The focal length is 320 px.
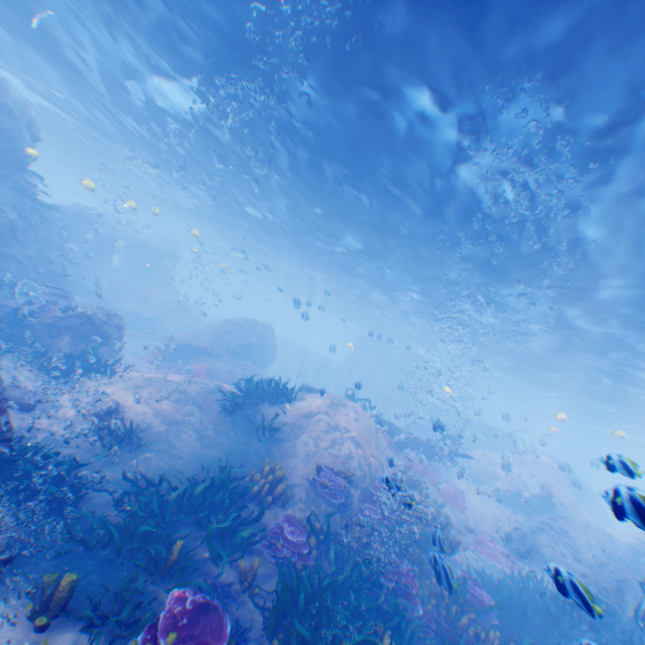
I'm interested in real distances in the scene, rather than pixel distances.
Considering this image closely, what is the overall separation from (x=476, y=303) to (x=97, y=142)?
3087 cm

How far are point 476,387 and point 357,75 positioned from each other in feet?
179

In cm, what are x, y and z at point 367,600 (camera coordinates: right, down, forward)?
(99, 614, 714)

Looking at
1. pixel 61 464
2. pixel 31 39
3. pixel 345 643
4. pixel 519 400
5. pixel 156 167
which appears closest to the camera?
pixel 345 643

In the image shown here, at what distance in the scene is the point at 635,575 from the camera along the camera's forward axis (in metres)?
16.1

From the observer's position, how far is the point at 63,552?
5262mm

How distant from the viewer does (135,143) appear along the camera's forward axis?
2195cm

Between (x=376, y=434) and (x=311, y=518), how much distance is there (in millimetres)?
4837

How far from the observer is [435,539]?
7637 mm

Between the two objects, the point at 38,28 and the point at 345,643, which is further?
the point at 38,28

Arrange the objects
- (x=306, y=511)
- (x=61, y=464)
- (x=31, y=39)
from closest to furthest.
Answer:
(x=61, y=464), (x=306, y=511), (x=31, y=39)

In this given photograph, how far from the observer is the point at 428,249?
57.3ft

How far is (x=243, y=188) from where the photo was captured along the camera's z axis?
68.8 ft

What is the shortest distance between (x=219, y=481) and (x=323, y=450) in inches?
147

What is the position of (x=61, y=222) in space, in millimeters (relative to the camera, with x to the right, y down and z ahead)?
(-15146, -5830, 18750)

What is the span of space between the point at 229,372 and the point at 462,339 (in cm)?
2239

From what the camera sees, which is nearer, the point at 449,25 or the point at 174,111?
the point at 449,25

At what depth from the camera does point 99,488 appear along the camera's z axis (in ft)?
22.9

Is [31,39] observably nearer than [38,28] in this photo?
No

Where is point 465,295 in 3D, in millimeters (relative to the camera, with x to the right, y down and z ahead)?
(9307, -1743, 21047)

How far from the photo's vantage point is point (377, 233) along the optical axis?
18375 mm

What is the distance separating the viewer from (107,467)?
7.73 m

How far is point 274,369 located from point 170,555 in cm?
3340
